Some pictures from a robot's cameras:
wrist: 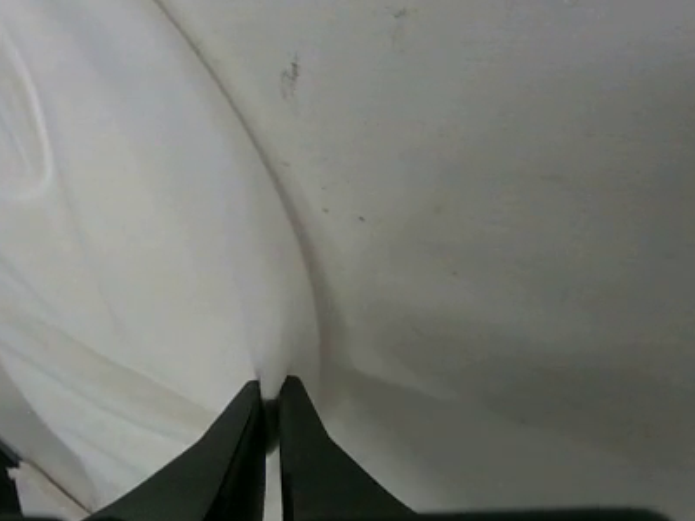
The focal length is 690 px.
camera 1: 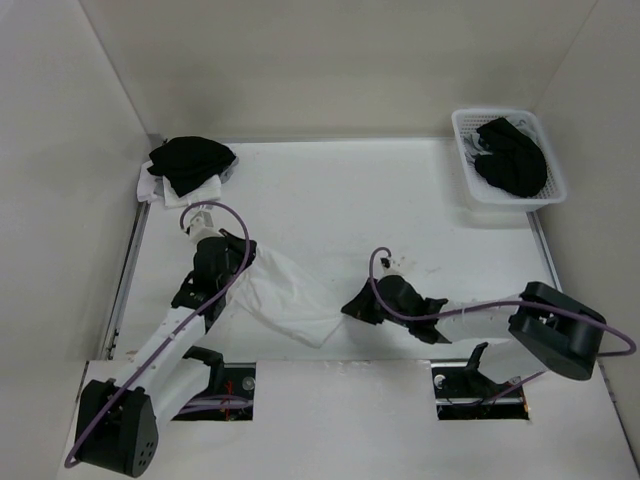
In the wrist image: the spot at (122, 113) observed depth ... 7.3 inches
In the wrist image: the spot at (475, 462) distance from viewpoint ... 5.4 inches
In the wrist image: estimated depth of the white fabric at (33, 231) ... 9.2 inches
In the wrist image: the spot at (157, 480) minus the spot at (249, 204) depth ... -2.9 inches
